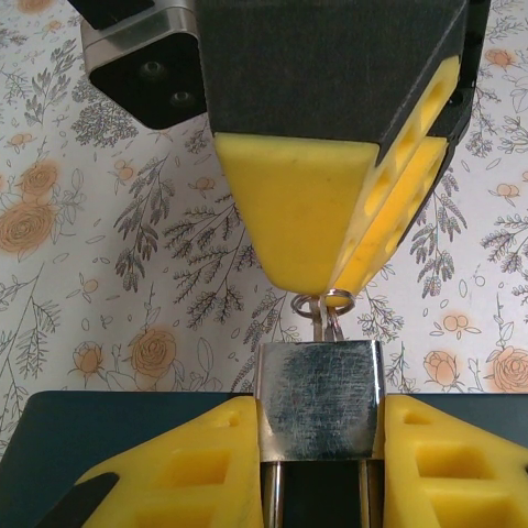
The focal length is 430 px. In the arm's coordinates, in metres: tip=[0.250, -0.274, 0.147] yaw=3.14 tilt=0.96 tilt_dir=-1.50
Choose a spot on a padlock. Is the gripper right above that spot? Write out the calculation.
Padlock: at (320, 396)
Going straight down, the gripper lands at: (321, 421)
Error right in the image ≈ 0.000 m
Error up in the image ≈ 0.005 m
Image right, in the arm's axes = (cos(yaw), sin(yaw)) = (cos(3.14), sin(3.14)) = (-1.000, 0.002)
Image up, in the arm's axes = (-sin(yaw), cos(yaw)) = (-0.002, -1.000)
Move = error right · image right + error up · image up = 0.000 · (-1.000, 0.002) + 0.005 · (-0.002, -1.000) = (0.000, -0.005) m
New position = tip + move = (0.250, -0.274) + (0.000, -0.005) = (0.250, -0.279) m
Length of the move = √(0.000² + (-0.005)²) = 0.005 m
Lined up (within 0.02 m)? 0.005 < 0.02, so yes
